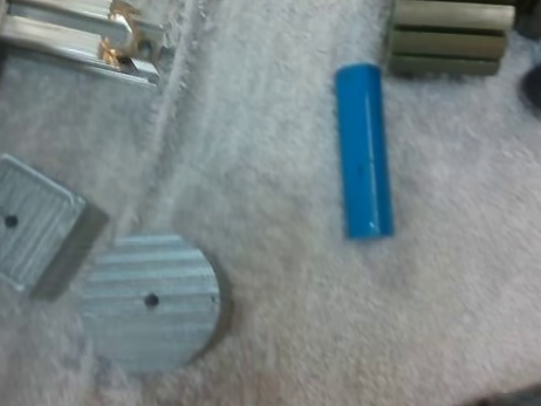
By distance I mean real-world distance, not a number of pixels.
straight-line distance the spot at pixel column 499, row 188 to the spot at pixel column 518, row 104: 0.034 m
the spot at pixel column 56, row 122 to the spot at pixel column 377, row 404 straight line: 0.169 m
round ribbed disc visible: yes
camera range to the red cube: not in this picture
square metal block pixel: column 13, row 236
